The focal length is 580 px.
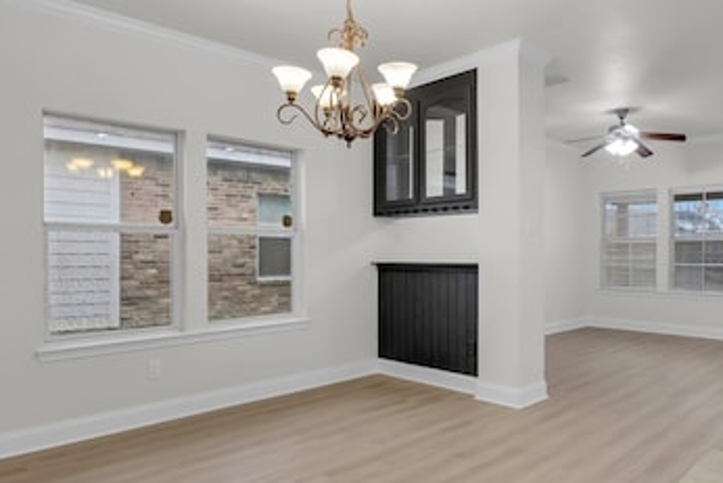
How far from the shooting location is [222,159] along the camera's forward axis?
4.82m

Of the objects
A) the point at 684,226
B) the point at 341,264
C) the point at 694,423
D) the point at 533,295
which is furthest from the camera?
the point at 684,226

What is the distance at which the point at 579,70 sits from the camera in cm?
492

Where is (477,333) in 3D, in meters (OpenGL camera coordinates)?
(0.98, -0.77, -4.69)

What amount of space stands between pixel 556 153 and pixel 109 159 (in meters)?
6.08

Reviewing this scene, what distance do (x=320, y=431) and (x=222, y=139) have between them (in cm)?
235

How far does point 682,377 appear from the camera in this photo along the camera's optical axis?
16.8 ft

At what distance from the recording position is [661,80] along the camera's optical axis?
5139 millimetres

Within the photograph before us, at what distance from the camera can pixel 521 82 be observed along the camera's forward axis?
171 inches

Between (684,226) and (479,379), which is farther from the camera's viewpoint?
(684,226)

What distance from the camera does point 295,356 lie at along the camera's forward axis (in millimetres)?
4993

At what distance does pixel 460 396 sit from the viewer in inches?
184

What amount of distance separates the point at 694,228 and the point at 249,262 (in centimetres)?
623

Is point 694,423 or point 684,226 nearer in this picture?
point 694,423

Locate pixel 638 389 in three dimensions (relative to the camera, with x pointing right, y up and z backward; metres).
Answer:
(2.40, -1.28, -4.71)

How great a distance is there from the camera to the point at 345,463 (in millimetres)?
3287

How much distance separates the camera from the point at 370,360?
560 centimetres

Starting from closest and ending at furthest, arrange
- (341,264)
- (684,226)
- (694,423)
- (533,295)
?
(694,423), (533,295), (341,264), (684,226)

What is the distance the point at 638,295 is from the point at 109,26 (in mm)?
7331

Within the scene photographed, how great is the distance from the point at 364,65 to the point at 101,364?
9.83 ft

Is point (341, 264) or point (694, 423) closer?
point (694, 423)

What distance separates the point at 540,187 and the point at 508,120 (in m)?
0.60

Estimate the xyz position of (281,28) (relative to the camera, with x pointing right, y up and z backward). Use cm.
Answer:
(-54, 148, -420)
